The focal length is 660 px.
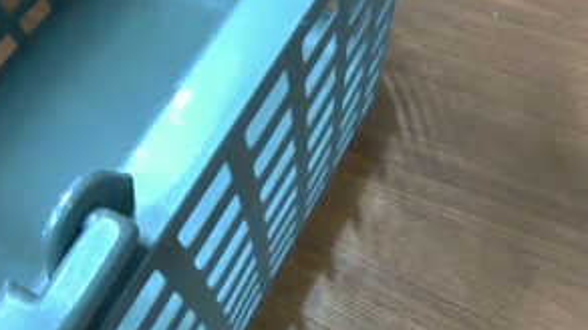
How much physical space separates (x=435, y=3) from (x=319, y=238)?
205 millimetres

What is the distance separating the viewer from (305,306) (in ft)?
1.284

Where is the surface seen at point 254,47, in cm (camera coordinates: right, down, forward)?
(-0.8, -2.5, 13.7)

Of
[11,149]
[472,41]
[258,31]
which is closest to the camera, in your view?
[258,31]

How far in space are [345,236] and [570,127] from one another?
168mm

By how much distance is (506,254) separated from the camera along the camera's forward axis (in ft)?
1.285

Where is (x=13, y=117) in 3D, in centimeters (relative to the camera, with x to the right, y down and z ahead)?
(-18.2, -3.1, 43.5)

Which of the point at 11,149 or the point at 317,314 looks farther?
the point at 11,149

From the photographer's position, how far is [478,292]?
1.259ft

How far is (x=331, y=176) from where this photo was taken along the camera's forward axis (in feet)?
1.320

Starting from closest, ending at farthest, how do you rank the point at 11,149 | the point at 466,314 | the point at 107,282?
the point at 107,282 → the point at 466,314 → the point at 11,149

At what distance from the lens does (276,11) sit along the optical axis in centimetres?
14.0

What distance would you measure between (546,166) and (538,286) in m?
0.081

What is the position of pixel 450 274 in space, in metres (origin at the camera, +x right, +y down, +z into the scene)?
(0.094, 0.065, 0.390)

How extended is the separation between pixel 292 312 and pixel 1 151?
0.690 ft

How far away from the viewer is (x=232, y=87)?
0.133m

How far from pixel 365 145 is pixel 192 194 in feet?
1.037

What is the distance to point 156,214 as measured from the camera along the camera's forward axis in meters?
0.123

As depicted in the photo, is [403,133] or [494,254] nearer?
[494,254]

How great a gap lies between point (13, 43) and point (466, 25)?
12.44 inches

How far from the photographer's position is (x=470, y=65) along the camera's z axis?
1.494 feet

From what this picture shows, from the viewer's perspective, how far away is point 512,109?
43.6 cm

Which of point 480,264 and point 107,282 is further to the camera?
point 480,264
